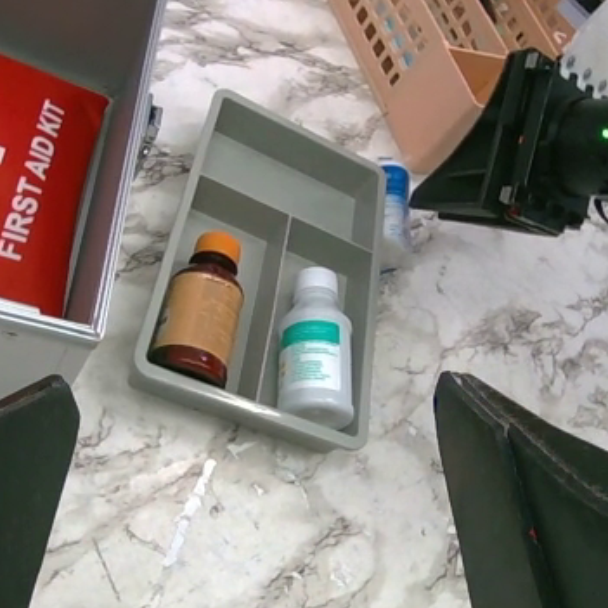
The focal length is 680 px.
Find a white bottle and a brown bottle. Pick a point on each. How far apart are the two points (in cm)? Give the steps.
White bottle: at (316, 347), depth ≈ 39.8 cm
Brown bottle: at (198, 312), depth ≈ 36.7 cm
Gap across the image ≈ 6.8 cm
Depth gap = 39.8 - 36.7 = 3.1 cm
Total distance = √(gap across the image² + depth gap²) = √(6.8² + 3.1²) = 7.5 cm
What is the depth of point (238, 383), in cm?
41.2
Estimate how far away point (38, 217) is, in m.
0.362
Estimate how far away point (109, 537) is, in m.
0.336
